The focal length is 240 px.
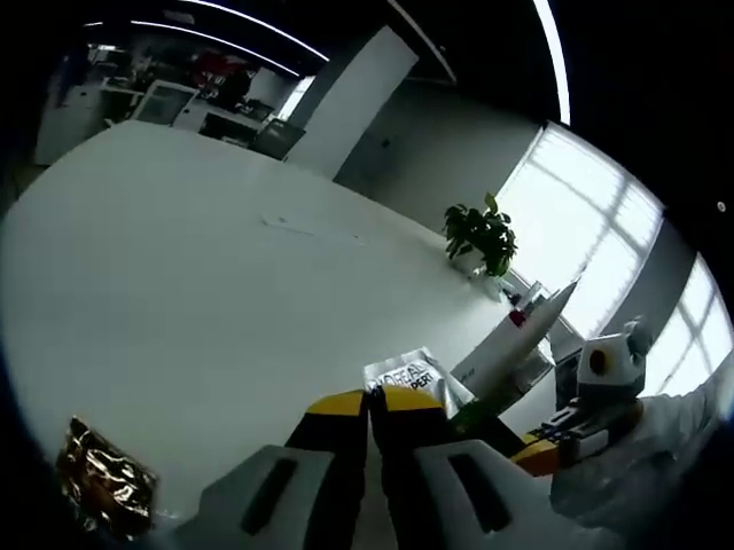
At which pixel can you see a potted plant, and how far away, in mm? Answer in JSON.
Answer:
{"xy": [482, 237], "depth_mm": 913}

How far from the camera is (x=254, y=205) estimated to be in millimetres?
373

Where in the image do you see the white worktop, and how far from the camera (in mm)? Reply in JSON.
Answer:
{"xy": [229, 287], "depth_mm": 203}

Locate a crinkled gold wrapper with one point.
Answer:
(103, 481)

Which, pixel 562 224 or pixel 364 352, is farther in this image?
pixel 562 224

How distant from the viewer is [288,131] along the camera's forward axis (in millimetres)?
1685

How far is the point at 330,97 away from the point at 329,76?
14.70 inches

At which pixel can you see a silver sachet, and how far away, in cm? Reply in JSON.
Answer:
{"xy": [413, 376], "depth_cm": 13.8}

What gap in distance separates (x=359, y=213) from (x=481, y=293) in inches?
21.55

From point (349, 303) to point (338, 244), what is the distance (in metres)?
0.173

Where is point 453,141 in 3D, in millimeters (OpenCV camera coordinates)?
(980, -1609, 2481)

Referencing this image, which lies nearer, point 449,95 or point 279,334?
point 279,334

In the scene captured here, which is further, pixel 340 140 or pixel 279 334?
pixel 340 140

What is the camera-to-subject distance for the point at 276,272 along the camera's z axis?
0.267 metres

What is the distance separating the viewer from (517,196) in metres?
2.113

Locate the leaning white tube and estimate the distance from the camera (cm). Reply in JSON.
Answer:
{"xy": [518, 334], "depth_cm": 17.5}

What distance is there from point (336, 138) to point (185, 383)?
2.917 meters

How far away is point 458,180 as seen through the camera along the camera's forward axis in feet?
8.039

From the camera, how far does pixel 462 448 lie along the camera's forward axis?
5.1 cm

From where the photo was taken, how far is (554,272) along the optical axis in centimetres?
185.5

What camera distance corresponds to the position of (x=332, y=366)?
0.202m

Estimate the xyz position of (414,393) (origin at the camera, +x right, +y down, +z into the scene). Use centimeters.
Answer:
(1.9, 5.2, 9.7)
